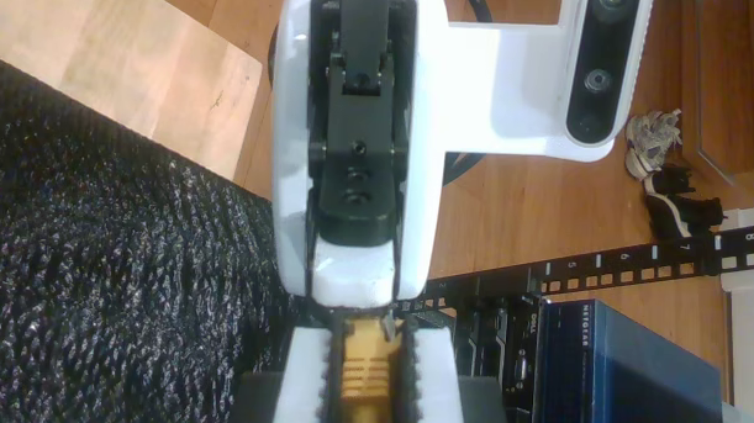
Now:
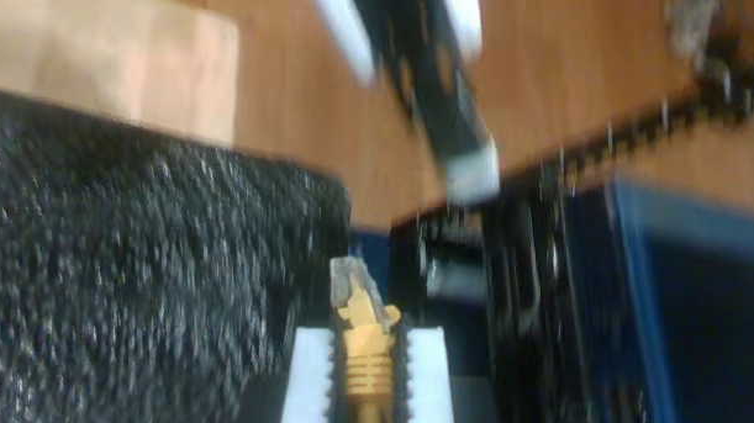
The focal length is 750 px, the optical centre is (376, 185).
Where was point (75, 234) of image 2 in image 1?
[81, 243]
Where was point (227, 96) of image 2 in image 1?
[237, 134]
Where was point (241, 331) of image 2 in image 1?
[209, 371]
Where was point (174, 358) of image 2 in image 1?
[142, 385]
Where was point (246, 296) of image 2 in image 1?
[221, 338]
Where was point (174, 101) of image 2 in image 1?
[187, 128]
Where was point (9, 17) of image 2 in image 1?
[54, 12]
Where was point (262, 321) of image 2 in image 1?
[230, 367]
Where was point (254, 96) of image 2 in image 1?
hidden
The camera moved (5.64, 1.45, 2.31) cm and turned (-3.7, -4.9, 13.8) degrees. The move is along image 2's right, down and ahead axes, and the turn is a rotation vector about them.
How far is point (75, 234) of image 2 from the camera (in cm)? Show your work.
Same point in image 1: (81, 243)
Lens distortion: small
Without the rotation = (81, 243) rotated by (3.7, 4.9, -13.8) degrees = (169, 253)
Shift in x = 169 − 75 = 94 px
Pixels from centre = 169 − 376 = -207 px
Depth = (focal length × move right − pixels from centre × move ahead) / shift = (750 × 5.64 − (-207) × 2.31) / 94 = (4230 − (-478.17)) / 94 = 4708.17 / 94 = 50.1 cm
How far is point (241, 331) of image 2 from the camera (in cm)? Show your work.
Same point in image 1: (209, 371)
Lens distortion: small
Without the rotation = (209, 371) rotated by (3.7, 4.9, -13.8) degrees = (318, 345)
Shift in x = 318 − 241 = 77 px
Pixels from centre = 318 − 376 = -58 px
Depth = (focal length × move right − pixels from centre × move ahead) / shift = (750 × 5.64 − (-58) × 2.31) / 77 = (4230 − (-133.98)) / 77 = 4363.98 / 77 = 56.7 cm
